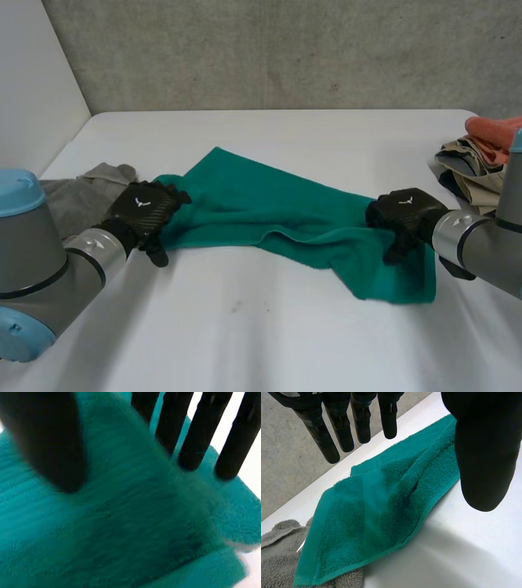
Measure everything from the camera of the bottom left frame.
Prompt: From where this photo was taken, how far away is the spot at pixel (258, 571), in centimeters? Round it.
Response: I'd estimate 18 centimeters.

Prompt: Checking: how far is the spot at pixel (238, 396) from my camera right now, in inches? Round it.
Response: It's about 19 inches away.

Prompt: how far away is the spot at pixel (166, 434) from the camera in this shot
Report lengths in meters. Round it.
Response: 0.14 meters.

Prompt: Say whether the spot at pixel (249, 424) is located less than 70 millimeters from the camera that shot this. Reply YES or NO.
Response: NO

